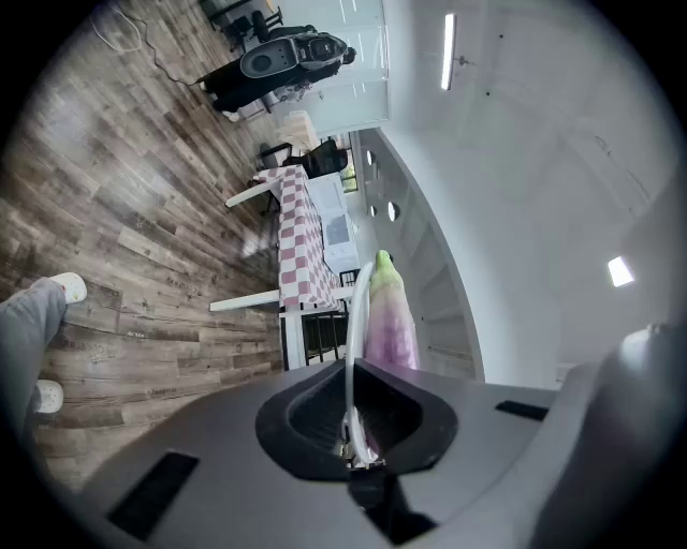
Question: Let me know the depth of the eggplant. Tell me briefly.
Answer: The eggplant lies at roughly 0.11 meters from the camera.

